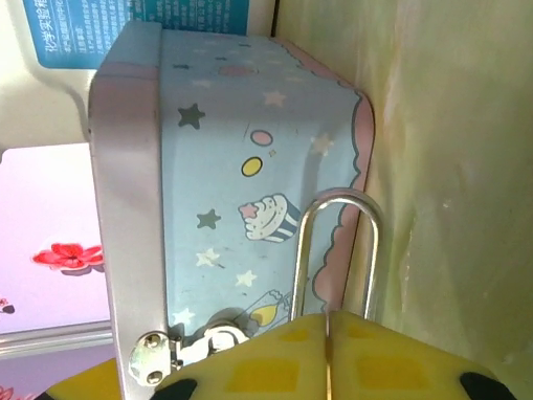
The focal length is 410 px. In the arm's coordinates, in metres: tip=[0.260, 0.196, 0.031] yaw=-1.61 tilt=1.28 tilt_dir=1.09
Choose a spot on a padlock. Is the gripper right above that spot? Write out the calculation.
Padlock: pixel (301, 269)
Spot straight below the gripper: (420, 319)
Gap right in the picture ≈ -0.025 m
Gap up in the picture ≈ 0.010 m
Picture right, in the arm's axes = (cos(yaw), sin(yaw)) = (cos(-1.61), sin(-1.61)) = (-0.039, -0.999)
Picture up, in the arm's axes = (-sin(yaw), cos(yaw)) = (0.999, -0.039)
Move = gap right × picture right + gap up × picture up = -0.025 × (-0.039, -0.999) + 0.010 × (0.999, -0.039) = (0.011, 0.025) m
Target = tip + move = (0.260, 0.196) + (0.011, 0.025) = (0.271, 0.221) m
Distance to move = √(0.011² + 0.025²) = 0.027 m
Lined up (within 0.02 m)? 0.027 ≥ 0.02, so no
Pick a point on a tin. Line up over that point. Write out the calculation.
Tin: pixel (234, 183)
Spot straight below the gripper: (420, 319)
Gap right in the picture ≈ -0.024 m
Gap up in the picture ≈ 0.035 m
Picture right, in the arm's axes = (cos(yaw), sin(yaw)) = (cos(-1.61), sin(-1.61)) = (-0.039, -0.999)
Picture up, in the arm's axes = (-sin(yaw), cos(yaw)) = (0.999, -0.039)
Move = gap right × picture right + gap up × picture up = -0.024 × (-0.039, -0.999) + 0.035 × (0.999, -0.039) = (0.036, 0.023) m
Target = tip + move = (0.260, 0.196) + (0.036, 0.023) = (0.296, 0.219) m
Distance to move = √(0.036² + 0.023²) = 0.043 m
Already lined up (within 0.02 m)? 0.043 ≥ 0.02, so no
